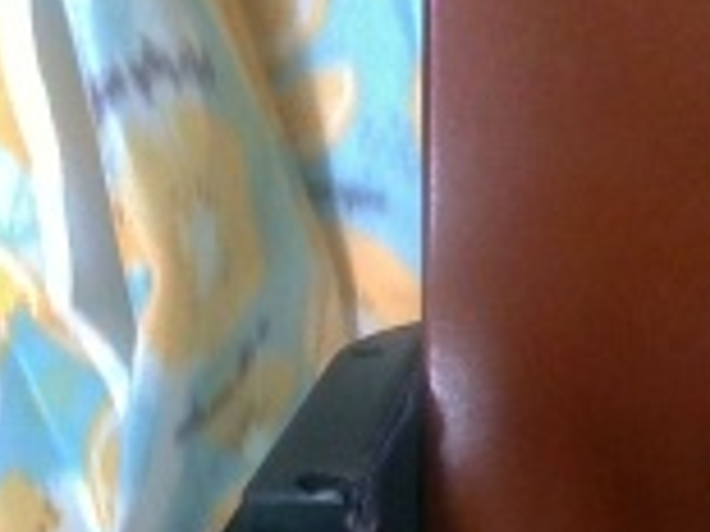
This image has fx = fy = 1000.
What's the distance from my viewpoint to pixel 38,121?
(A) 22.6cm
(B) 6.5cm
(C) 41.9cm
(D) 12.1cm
(A)
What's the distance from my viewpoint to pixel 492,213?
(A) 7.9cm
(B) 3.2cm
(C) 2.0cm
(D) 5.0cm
(A)
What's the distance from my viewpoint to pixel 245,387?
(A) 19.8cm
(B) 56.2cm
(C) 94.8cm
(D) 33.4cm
(A)
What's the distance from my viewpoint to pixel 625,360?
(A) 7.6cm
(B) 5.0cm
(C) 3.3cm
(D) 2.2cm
(A)
